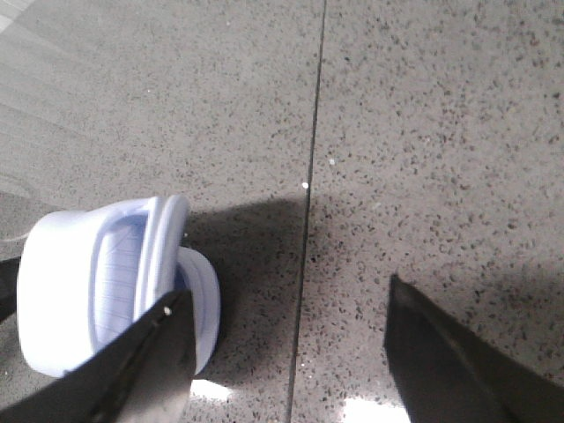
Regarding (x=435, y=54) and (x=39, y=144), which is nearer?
(x=435, y=54)

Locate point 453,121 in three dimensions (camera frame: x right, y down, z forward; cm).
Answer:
(8.1, -3.7, 20.2)

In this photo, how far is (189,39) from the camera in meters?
0.374

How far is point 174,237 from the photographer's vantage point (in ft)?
0.577

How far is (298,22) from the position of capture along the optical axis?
0.291 metres

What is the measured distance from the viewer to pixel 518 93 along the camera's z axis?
18.7cm

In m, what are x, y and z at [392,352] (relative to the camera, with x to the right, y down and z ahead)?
(0.029, 0.038, 0.111)

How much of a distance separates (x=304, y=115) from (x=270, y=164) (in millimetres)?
37

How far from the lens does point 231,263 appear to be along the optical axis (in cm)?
26.6

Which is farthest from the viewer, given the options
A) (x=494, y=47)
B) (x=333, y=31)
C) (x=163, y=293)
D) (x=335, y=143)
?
(x=333, y=31)

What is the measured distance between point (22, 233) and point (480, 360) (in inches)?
20.19

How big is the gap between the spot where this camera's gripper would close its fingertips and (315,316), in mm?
107

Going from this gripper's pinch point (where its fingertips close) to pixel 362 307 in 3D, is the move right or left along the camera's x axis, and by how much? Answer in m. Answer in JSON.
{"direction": "right", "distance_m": 0.036}

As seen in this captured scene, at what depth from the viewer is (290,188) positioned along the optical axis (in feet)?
0.832

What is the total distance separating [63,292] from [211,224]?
105 mm

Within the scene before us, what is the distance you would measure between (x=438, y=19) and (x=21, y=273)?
0.827 feet

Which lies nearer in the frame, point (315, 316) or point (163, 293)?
point (163, 293)

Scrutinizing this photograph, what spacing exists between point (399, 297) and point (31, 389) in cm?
38.7

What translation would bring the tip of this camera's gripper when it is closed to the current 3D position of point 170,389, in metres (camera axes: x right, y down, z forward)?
(-0.027, 0.010, -0.020)

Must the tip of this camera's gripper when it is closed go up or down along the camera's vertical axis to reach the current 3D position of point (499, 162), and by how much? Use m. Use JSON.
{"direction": "up", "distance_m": 0.048}

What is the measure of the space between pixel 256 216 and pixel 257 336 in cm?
7.0

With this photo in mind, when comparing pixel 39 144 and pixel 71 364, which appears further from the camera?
pixel 39 144

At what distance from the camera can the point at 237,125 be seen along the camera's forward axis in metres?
0.301

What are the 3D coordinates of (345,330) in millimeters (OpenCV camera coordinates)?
(32, 61, 206)

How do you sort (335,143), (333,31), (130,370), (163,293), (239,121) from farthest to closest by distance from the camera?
(239,121)
(333,31)
(335,143)
(163,293)
(130,370)

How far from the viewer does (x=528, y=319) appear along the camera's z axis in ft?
0.530

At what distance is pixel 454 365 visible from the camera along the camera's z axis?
76 millimetres
